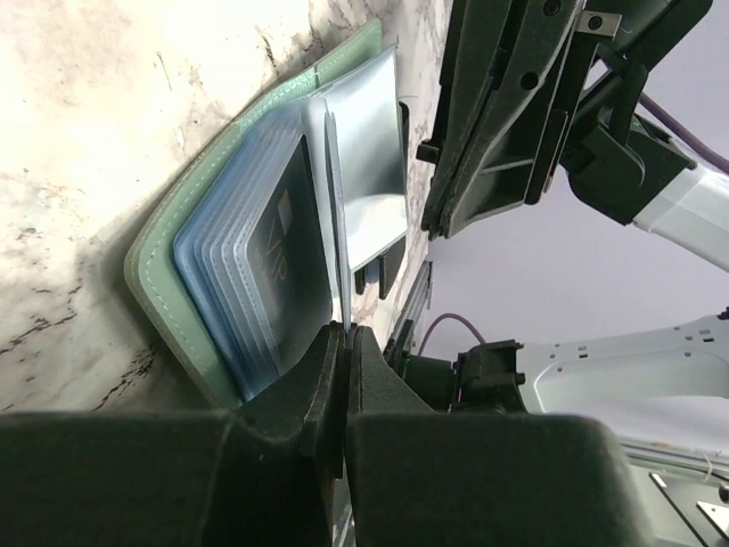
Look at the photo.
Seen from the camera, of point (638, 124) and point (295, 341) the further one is point (638, 124).
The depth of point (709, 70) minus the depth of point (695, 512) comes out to -21.9 centimeters.
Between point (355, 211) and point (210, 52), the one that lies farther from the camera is point (355, 211).
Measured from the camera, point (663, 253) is 69.2 centimeters away.
